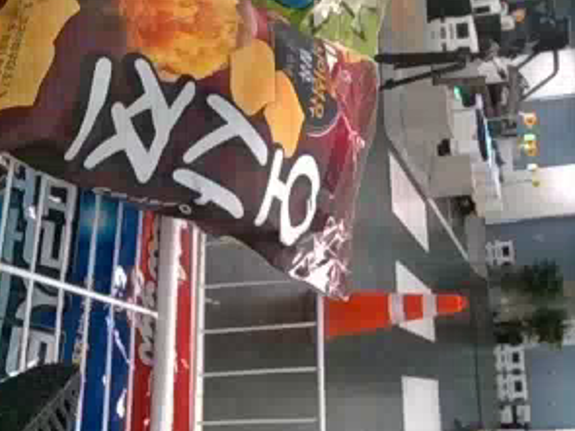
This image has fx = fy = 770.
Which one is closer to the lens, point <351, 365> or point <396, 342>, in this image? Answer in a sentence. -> That's point <351, 365>.
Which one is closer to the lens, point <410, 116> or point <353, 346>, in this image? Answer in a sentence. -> That's point <353, 346>.
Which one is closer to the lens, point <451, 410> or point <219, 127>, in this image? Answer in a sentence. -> That's point <219, 127>.
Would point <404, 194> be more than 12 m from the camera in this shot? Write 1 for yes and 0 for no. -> 0
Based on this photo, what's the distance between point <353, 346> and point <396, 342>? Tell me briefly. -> roughly 0.83 m
